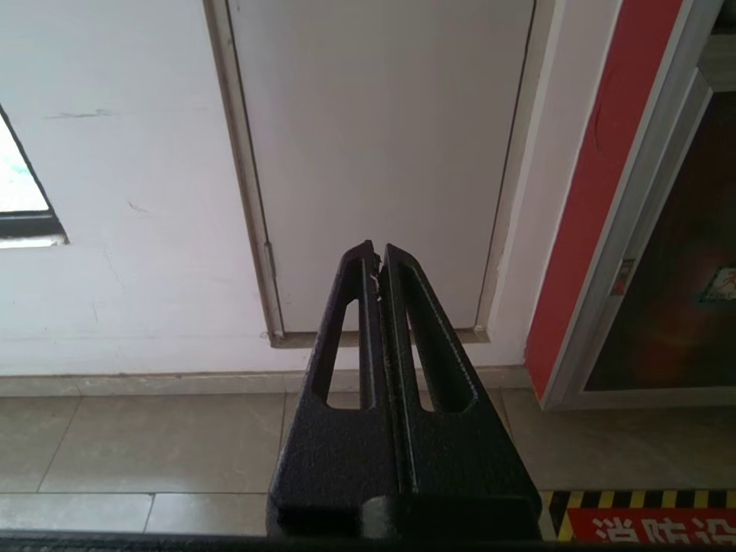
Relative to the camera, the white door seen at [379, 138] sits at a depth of 974 millimeters.
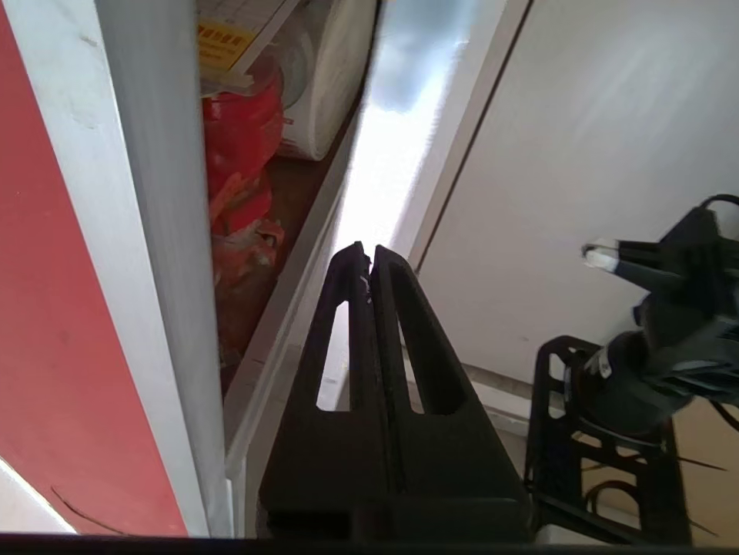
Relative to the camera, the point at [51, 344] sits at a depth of 214 millimeters.
